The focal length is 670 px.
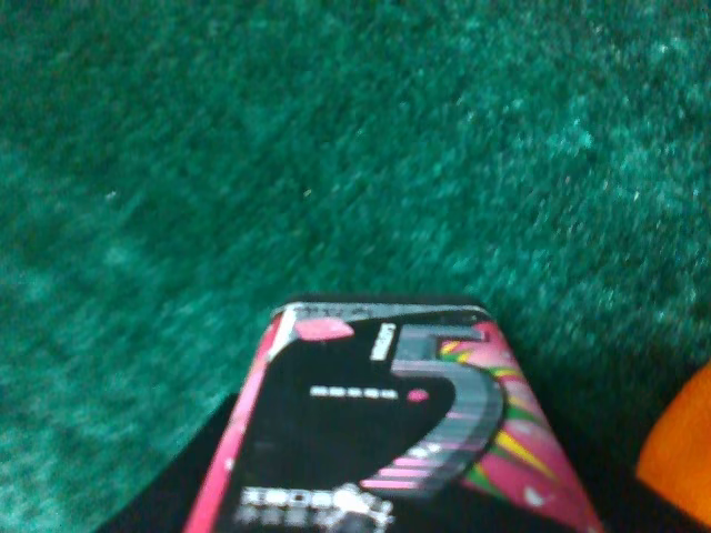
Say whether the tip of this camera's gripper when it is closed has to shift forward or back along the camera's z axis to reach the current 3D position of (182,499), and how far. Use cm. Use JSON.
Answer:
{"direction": "back", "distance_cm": 2.3}

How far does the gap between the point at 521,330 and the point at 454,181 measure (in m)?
0.039

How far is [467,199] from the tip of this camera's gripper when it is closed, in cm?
6.0

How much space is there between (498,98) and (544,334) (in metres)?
0.055

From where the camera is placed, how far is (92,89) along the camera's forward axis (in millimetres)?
154

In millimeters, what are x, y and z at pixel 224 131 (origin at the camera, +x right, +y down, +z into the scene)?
(-29, -32, 153)

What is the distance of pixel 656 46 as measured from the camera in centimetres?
13.9

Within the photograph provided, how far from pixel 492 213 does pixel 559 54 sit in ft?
0.117

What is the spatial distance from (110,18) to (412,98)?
2.72 inches

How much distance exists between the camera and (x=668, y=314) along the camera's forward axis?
0.153 m

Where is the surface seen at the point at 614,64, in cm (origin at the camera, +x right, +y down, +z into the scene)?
(5.5, -4.3, 14.1)

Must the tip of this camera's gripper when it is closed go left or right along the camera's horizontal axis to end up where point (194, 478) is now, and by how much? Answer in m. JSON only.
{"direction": "left", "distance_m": 0.028}

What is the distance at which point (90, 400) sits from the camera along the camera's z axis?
17.6 centimetres

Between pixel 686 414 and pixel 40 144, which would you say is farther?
pixel 40 144

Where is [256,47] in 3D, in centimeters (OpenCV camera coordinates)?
(-2.1, -4.9, 14.8)

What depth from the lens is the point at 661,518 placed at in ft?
0.314

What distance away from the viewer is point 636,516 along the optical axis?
0.102 meters

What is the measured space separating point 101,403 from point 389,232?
8.8 cm

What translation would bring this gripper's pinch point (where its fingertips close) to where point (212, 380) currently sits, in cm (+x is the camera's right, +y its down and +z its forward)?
(-4.0, -0.3, 5.1)

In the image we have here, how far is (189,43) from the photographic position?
0.149 m

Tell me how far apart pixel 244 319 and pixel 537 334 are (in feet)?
0.231

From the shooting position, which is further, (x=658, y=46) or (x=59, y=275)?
(x=59, y=275)

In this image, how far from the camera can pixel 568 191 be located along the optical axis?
14.8cm

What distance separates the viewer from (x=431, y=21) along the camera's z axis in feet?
0.468
